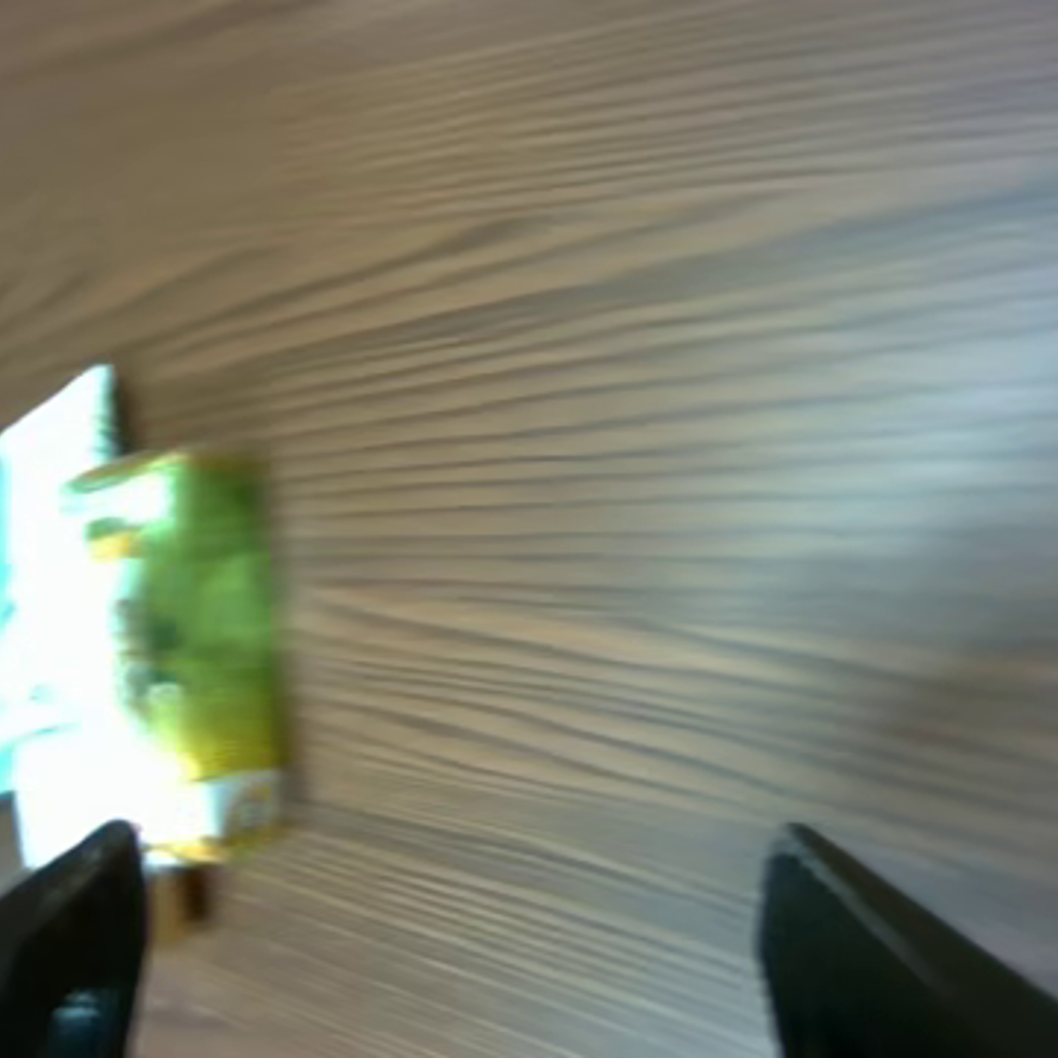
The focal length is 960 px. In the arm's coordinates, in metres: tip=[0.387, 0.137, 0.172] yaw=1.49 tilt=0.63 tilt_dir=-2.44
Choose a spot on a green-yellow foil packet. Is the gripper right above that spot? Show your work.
Green-yellow foil packet: pixel (168, 512)
Where the gripper would land: (761, 658)
Gap right in the image ≈ -0.176 m
Gap up in the image ≈ 0.039 m
Image right, in the arm's axes = (cos(yaw), sin(yaw)) = (cos(1.49), sin(1.49)) = (0.081, 0.997)
Image up, in the arm's axes = (-sin(yaw), cos(yaw)) = (-0.997, 0.081)
Move = gap right * image right + gap up * image up = -0.176 * (0.081, 0.997) + 0.039 * (-0.997, 0.081) = (-0.053, -0.172) m
Target = tip + move = (0.387, 0.137) + (-0.053, -0.172) = (0.334, -0.035) m
Length of the move = sqrt((-0.053)^2 + (-0.172)^2) = 0.180 m
Lined up (within 0.02 m)? 0.180 >= 0.02, so no
